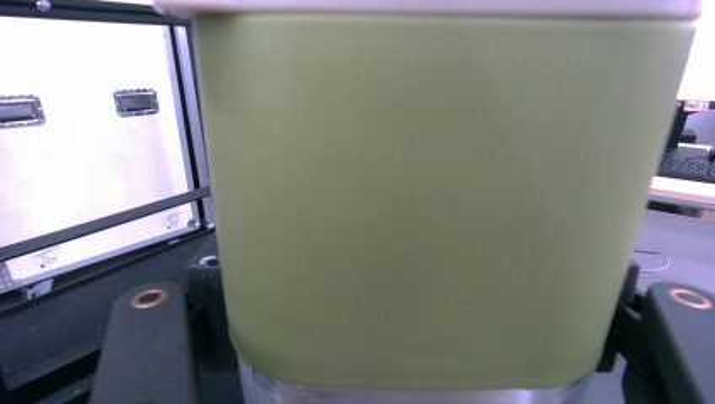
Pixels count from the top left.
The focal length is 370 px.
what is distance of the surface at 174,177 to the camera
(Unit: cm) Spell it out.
one hundred sixty-six centimetres
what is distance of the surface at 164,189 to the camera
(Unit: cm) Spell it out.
one hundred sixty-four centimetres
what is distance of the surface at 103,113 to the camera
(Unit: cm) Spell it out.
one hundred forty centimetres
